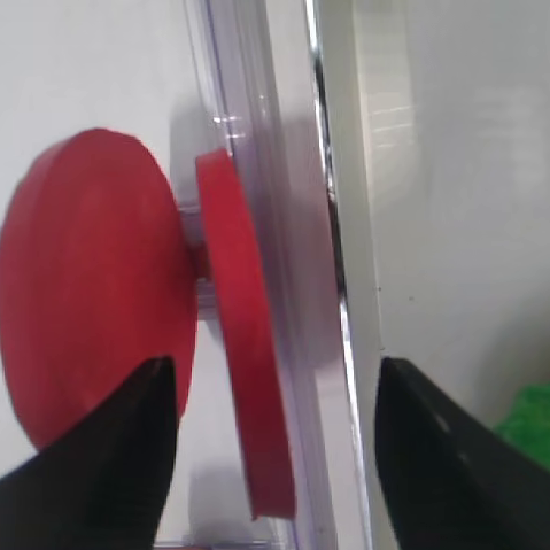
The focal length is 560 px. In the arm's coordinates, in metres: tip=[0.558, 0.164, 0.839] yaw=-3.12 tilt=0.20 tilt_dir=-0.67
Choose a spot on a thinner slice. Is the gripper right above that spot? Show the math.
Thinner slice: at (241, 345)
Going straight down, the gripper lands at: (276, 380)
Error right in the picture ≈ -0.003 m
Error up in the picture ≈ 0.018 m
Picture right, in the arm's axes = (cos(yaw), sin(yaw)) = (cos(-3.12), sin(-3.12)) = (-1.000, -0.022)
Picture up, in the arm's axes = (-sin(yaw), cos(yaw)) = (0.022, -1.000)
Move = error right * picture right + error up * picture up = -0.003 * (-1.000, -0.022) + 0.018 * (0.022, -1.000) = (0.003, -0.018) m
Target = tip + move = (0.558, 0.164) + (0.003, -0.018) = (0.561, 0.146) m
Distance to move = sqrt(0.003^2 + (-0.018)^2) = 0.018 m
Lined up (within 0.02 m)? 0.018 < 0.02, so yes
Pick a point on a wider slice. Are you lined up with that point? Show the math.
Wider slice: at (92, 310)
Going straight down, the gripper lands at: (276, 380)
Error right in the picture ≈ -0.036 m
Error up in the picture ≈ 0.018 m
Picture right, in the arm's axes = (cos(yaw), sin(yaw)) = (cos(-3.12), sin(-3.12)) = (-1.000, -0.022)
Picture up, in the arm's axes = (-sin(yaw), cos(yaw)) = (0.022, -1.000)
Move = error right * picture right + error up * picture up = -0.036 * (-1.000, -0.022) + 0.018 * (0.022, -1.000) = (0.036, -0.017) m
Target = tip + move = (0.558, 0.164) + (0.036, -0.017) = (0.594, 0.147) m
Distance to move = sqrt(0.036^2 + (-0.017)^2) = 0.040 m
Lined up (within 0.02 m)? 0.040 >= 0.02, so no
